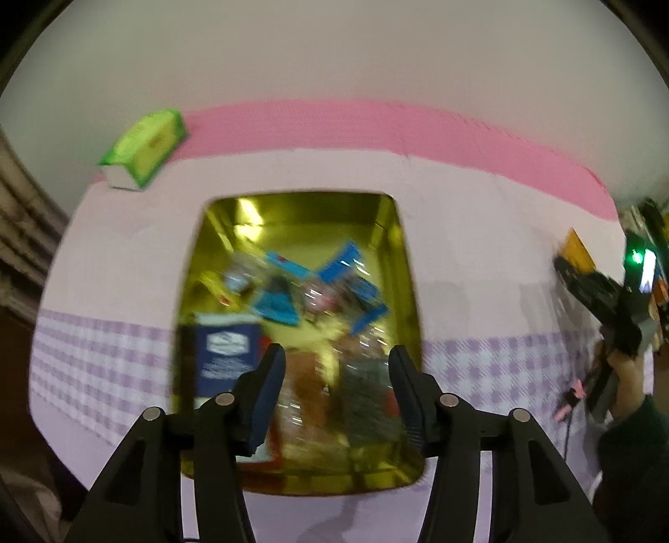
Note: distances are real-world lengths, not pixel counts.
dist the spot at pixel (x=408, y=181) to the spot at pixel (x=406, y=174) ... 13 mm
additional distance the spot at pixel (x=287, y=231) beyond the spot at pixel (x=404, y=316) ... 61 mm
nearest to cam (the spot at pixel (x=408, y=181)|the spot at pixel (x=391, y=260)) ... the spot at pixel (x=391, y=260)
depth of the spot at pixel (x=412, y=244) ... 250 mm
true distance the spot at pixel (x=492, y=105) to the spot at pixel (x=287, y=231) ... 442 mm
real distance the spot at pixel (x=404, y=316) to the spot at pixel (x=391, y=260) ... 52 mm
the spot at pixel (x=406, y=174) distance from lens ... 293 mm
